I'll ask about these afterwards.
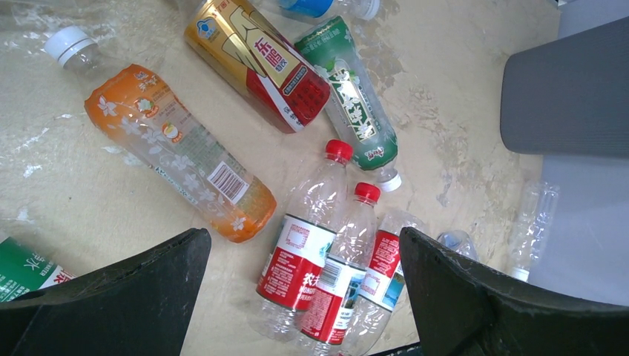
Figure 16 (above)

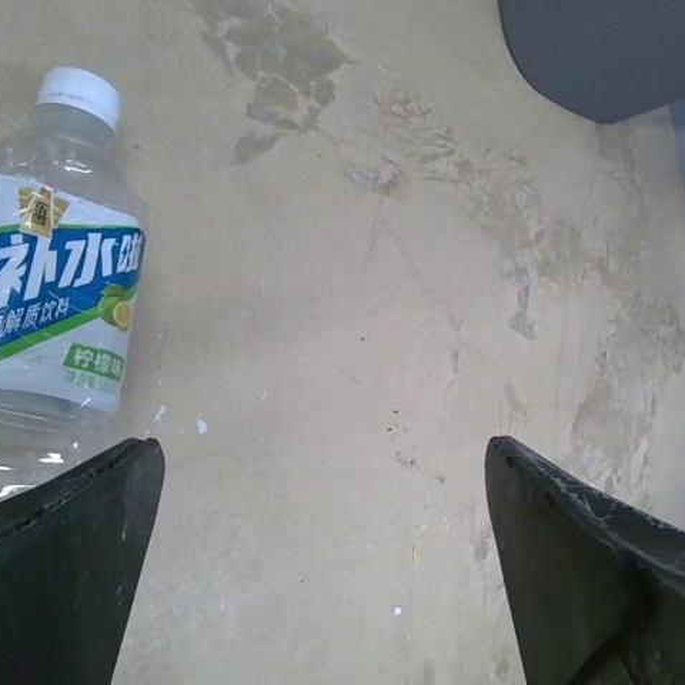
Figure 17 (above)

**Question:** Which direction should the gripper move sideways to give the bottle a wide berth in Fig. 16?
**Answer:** right

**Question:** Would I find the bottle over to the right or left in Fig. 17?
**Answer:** left

